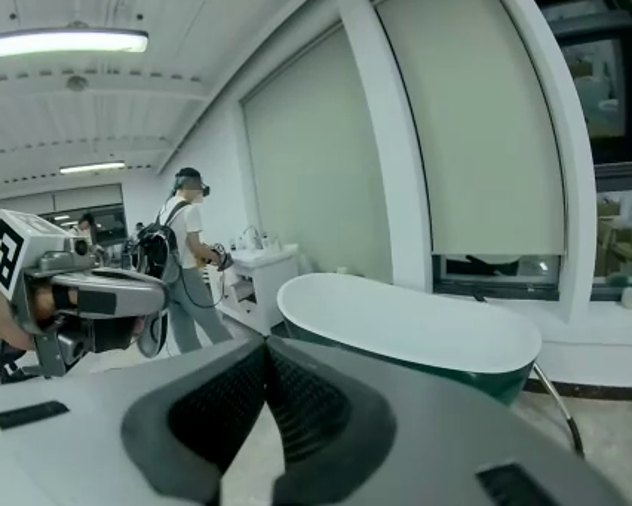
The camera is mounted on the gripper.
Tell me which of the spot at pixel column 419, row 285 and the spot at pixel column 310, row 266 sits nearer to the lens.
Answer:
spot at pixel column 419, row 285
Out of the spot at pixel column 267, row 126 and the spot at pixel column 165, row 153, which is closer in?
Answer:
spot at pixel column 267, row 126
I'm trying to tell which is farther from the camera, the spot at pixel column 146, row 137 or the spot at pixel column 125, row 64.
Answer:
spot at pixel column 146, row 137
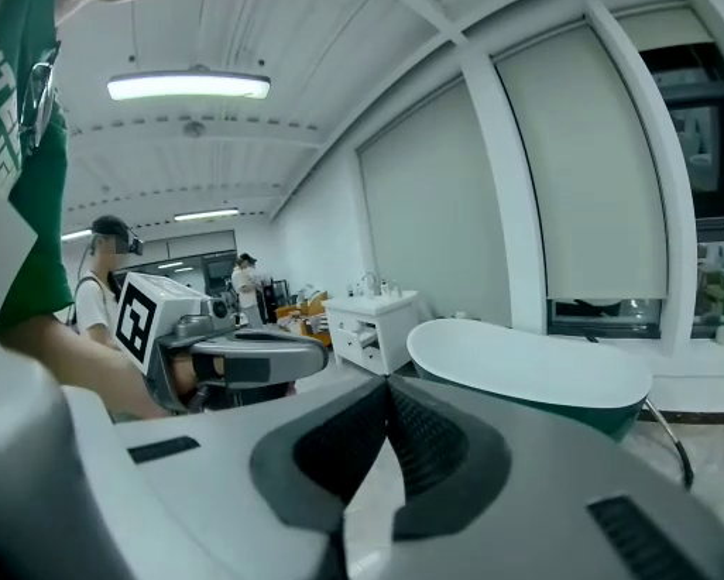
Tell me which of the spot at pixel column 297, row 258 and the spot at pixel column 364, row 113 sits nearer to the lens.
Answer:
spot at pixel column 364, row 113
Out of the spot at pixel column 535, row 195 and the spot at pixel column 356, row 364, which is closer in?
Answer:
spot at pixel column 535, row 195
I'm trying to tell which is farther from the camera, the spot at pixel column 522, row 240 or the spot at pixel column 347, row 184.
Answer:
spot at pixel column 347, row 184
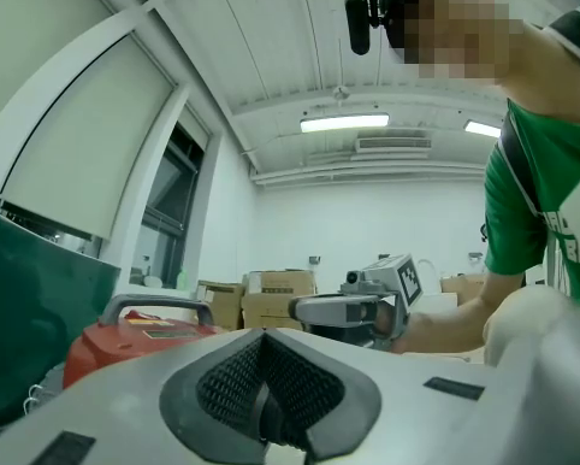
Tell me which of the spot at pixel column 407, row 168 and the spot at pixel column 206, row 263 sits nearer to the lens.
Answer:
spot at pixel column 206, row 263
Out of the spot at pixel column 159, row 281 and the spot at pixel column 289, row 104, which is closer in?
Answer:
spot at pixel column 159, row 281
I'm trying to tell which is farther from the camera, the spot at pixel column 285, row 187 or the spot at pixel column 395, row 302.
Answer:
spot at pixel column 285, row 187
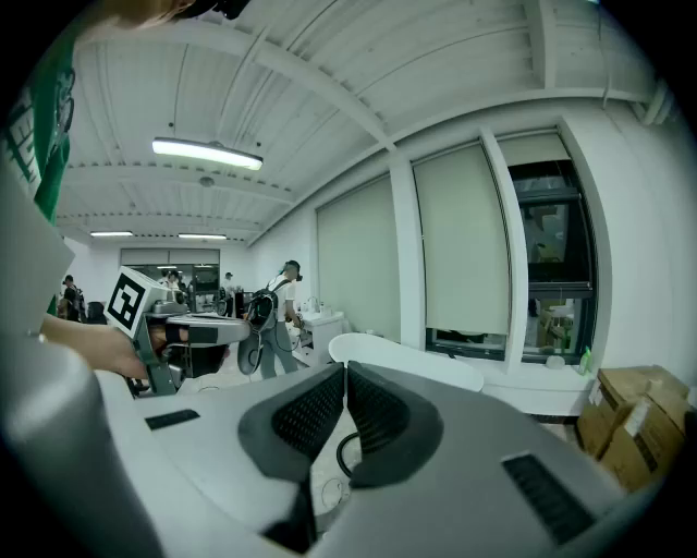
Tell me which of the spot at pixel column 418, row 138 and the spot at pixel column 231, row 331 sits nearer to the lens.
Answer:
spot at pixel column 231, row 331
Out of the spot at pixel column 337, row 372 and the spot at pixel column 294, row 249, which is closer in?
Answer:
spot at pixel column 337, row 372
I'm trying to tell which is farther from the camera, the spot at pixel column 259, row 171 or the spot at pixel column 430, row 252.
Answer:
spot at pixel column 259, row 171
